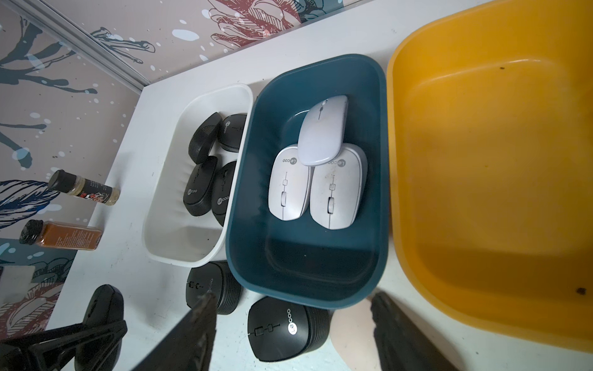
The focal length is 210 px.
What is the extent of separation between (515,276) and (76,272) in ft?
2.435

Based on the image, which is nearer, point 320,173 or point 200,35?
point 320,173

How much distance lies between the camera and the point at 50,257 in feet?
1.647

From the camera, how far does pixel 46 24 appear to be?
1.579 feet

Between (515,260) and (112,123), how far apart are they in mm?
872

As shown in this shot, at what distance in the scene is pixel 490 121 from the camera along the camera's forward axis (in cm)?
21.6

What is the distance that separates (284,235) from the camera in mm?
273

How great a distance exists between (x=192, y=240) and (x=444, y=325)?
0.340 metres

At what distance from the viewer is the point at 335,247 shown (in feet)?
0.795

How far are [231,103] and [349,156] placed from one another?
8.91 inches

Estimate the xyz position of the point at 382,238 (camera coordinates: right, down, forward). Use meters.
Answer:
(0.068, 0.039, 0.168)

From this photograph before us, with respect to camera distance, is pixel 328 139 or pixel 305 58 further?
pixel 305 58

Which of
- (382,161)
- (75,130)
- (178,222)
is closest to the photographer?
(382,161)

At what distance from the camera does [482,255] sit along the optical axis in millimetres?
188

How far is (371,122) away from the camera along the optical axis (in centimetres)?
26.8

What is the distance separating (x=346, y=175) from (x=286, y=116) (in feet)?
0.466

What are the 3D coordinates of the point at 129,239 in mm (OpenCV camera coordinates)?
(-335, 101, 422)

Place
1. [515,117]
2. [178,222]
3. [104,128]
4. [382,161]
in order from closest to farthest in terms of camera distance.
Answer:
1. [382,161]
2. [515,117]
3. [178,222]
4. [104,128]

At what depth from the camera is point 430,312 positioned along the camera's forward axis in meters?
0.193

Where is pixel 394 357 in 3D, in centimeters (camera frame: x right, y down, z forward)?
(3.6, 5.9, 7.9)

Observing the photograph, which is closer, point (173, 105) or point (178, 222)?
point (178, 222)

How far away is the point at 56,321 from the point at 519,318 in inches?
29.16

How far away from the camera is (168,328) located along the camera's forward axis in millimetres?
313
